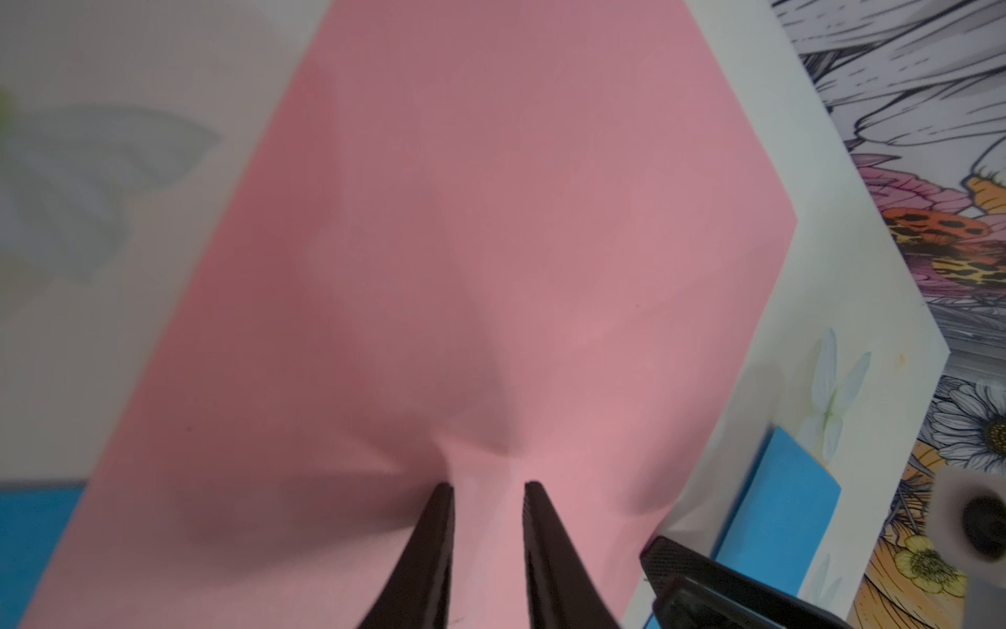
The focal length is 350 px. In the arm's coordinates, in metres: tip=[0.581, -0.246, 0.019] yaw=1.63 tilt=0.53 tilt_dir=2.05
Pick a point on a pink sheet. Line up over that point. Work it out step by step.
Pink sheet: at (480, 289)
Where the gripper would land: (480, 484)
Gap right in the image ≈ 0.000 m
Gap up in the image ≈ 0.053 m
Image right, in the arm's axes = (cos(yaw), sin(yaw)) = (cos(1.63), sin(1.63)) = (-0.059, 0.998)
Image up, in the arm's axes = (-sin(yaw), cos(yaw)) = (-0.998, -0.059)
Move = gap right × image right + gap up × image up = 0.000 × (-0.059, 0.998) + 0.053 × (-0.998, -0.059) = (-0.053, -0.003) m
Goal = tip + move = (0.581, -0.246) + (-0.053, -0.003) = (0.528, -0.249) m
Length of the move = √((-0.053)² + (-0.003)²) = 0.053 m
Lined up already (within 0.02 m)? 0.053 ≥ 0.02, so no
